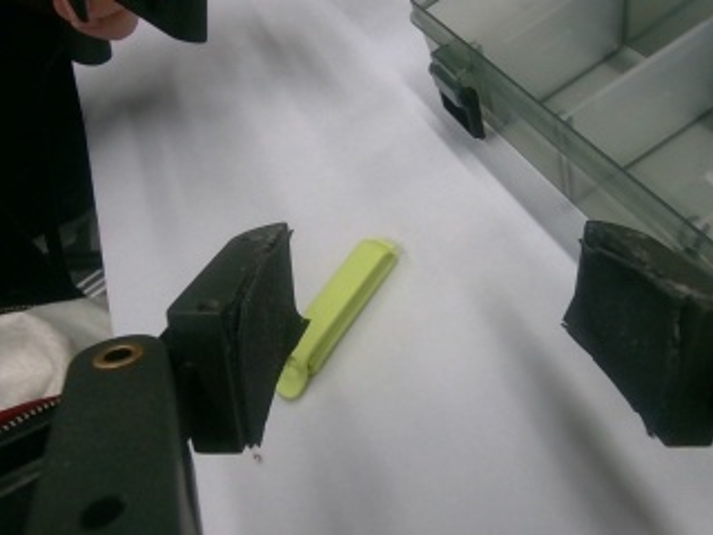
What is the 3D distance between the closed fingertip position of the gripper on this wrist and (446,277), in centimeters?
6.2

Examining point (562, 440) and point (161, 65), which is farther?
point (161, 65)

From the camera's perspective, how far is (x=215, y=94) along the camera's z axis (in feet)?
0.991

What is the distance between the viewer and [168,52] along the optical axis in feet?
1.175

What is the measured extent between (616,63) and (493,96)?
0.215 ft

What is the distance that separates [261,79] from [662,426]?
280 mm

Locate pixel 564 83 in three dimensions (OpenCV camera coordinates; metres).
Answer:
(0.085, -0.075, 0.190)

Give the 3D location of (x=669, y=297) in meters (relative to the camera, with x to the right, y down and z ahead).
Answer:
(0.042, 0.004, 0.062)

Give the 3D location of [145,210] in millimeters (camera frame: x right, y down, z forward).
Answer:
(-113, -31, 272)

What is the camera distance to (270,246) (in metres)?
0.078

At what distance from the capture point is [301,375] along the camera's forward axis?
172 mm

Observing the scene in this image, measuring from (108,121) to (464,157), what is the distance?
26.4cm

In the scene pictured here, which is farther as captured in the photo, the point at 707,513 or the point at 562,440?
the point at 562,440

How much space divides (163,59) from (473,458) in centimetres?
34.3

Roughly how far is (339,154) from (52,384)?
19.0 cm

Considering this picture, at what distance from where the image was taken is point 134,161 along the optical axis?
302mm

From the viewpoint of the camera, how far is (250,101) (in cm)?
28.1

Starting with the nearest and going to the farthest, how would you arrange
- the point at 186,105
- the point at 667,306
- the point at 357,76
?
the point at 667,306 < the point at 357,76 < the point at 186,105

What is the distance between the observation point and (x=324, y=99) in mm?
254

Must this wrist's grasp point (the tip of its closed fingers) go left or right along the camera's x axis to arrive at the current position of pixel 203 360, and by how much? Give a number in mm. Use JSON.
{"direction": "left", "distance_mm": 37}

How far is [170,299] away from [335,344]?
9.4 cm

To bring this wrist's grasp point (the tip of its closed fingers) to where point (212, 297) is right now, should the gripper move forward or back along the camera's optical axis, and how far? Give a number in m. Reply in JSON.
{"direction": "back", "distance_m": 0.050}

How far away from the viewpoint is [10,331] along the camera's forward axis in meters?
0.292

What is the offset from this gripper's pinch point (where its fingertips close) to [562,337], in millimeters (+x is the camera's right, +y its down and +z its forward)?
(44, 15, 33)

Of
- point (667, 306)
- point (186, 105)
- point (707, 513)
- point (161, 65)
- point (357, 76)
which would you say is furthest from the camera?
point (161, 65)

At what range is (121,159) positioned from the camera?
1.017ft

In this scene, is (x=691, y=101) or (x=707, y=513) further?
(x=691, y=101)
